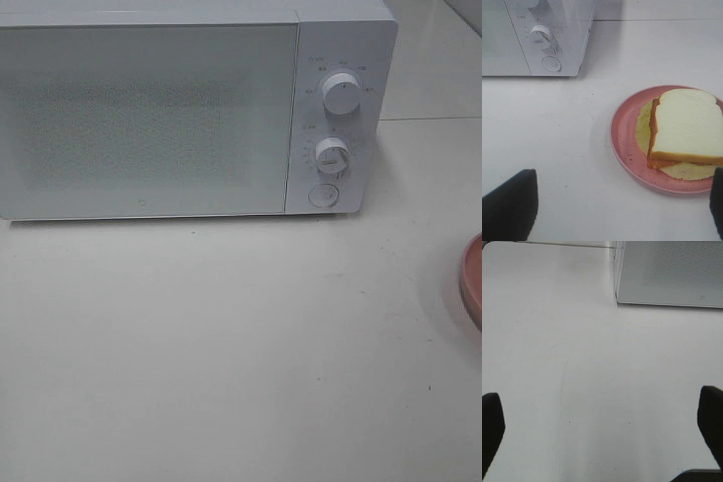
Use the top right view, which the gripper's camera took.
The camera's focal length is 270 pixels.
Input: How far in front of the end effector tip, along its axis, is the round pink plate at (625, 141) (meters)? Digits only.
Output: 0.285
